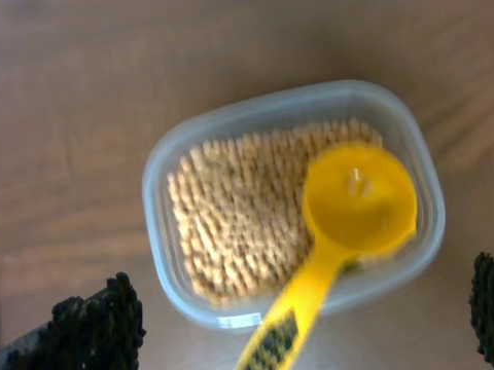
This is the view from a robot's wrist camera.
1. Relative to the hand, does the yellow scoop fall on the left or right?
right
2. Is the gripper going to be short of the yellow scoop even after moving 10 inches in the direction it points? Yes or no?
no
